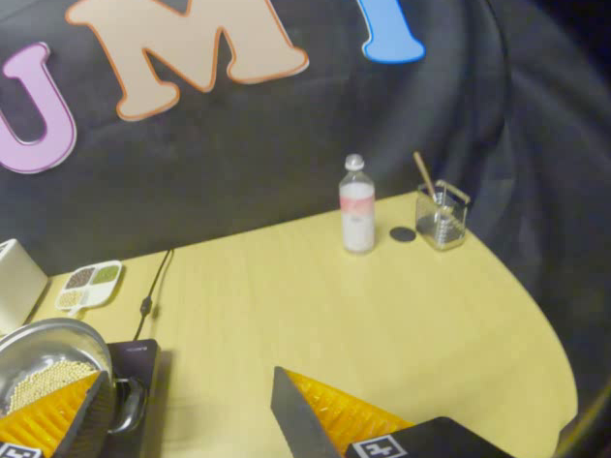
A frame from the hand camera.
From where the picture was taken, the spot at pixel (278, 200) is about 68.4 cm away.
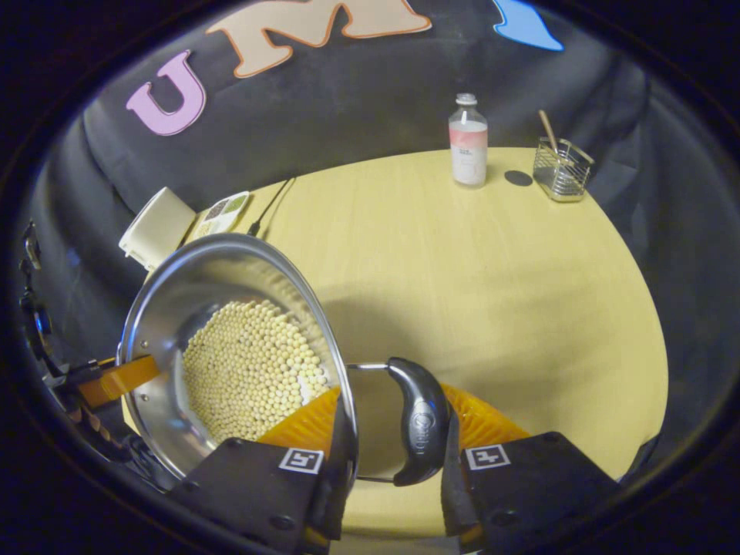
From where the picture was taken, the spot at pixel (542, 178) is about 34.6 cm away.
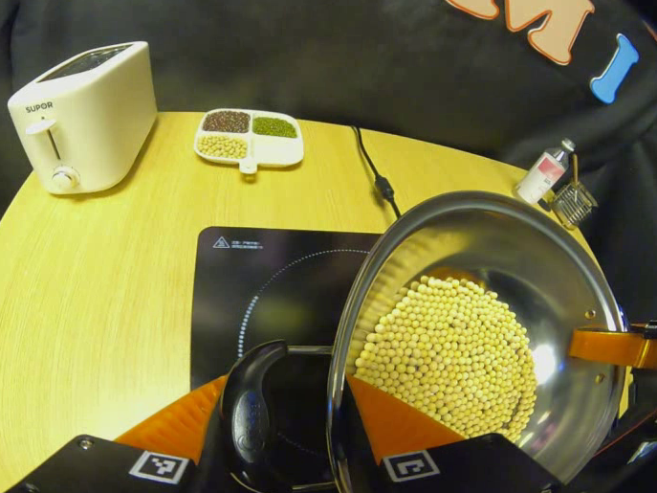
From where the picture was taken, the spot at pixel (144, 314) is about 21.5 cm away.
